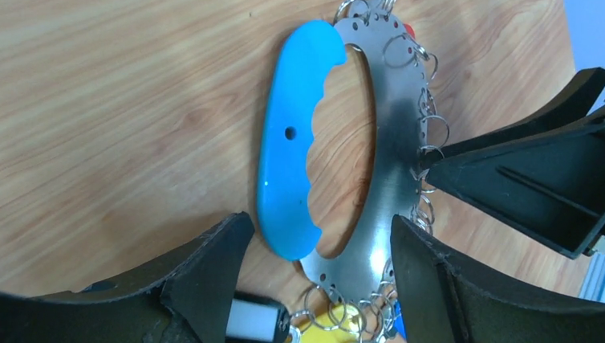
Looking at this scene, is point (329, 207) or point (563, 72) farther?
point (563, 72)

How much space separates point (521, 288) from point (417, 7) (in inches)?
8.40

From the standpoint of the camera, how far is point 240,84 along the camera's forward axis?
0.514 ft

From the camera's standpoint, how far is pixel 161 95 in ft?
0.450

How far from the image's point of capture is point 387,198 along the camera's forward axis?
0.679 ft

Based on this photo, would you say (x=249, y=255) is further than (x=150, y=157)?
Yes

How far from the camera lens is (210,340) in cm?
10.4

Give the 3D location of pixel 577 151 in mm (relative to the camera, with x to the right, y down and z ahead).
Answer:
(134, -10, 161)

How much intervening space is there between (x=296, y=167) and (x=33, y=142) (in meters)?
0.097

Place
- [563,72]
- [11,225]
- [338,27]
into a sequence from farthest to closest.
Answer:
[563,72], [338,27], [11,225]

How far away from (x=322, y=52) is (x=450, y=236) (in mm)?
173

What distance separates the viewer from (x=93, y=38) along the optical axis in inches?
4.89

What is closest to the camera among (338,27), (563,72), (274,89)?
(274,89)

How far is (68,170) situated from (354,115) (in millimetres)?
137

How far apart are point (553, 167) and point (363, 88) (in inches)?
4.24

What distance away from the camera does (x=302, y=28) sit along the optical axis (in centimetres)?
16.5

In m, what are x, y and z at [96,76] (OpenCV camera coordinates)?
(-0.072, -0.033, 0.125)

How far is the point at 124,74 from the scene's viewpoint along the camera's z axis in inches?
5.11

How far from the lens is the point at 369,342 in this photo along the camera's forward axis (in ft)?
0.666

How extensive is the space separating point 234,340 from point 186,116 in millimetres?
96

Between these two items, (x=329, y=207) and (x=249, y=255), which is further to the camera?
(x=329, y=207)

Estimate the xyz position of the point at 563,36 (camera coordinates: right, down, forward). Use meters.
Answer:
(0.322, -0.166, 0.412)

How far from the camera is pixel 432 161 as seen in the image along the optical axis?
227mm
